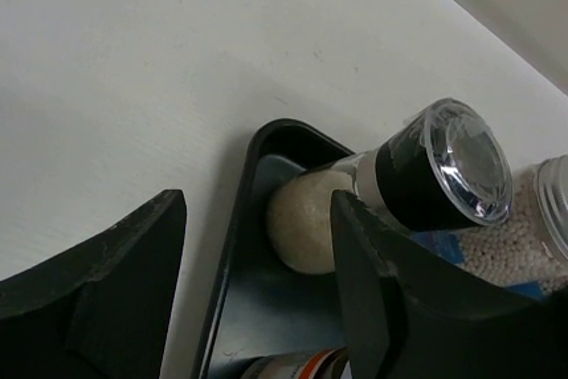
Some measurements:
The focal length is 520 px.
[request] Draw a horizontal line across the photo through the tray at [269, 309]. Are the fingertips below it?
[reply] no
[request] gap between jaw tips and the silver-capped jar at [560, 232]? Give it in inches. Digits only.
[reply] 6.7
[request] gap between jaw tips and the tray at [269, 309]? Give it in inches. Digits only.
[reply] 6.7
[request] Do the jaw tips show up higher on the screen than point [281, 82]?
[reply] no
